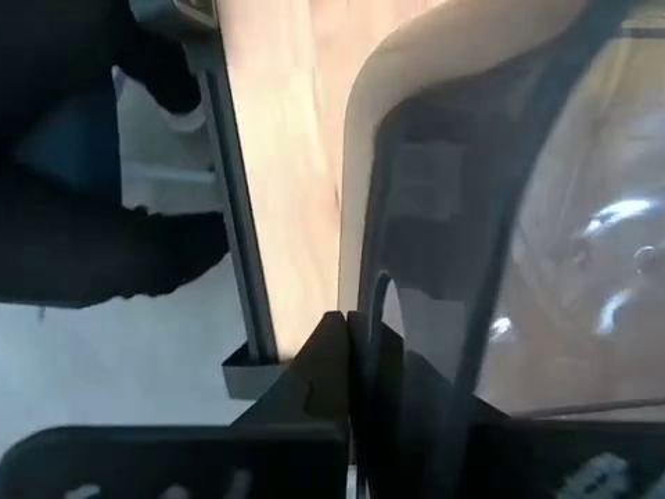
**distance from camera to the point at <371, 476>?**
Looks like 80 millimeters.

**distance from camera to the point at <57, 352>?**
Looks like 1144 millimeters.

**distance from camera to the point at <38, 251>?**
Looks like 540 millimeters.

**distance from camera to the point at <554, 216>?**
Looks like 244 millimeters.

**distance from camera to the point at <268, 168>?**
Looks like 279 millimeters.

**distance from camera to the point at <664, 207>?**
Looks like 238 millimeters.

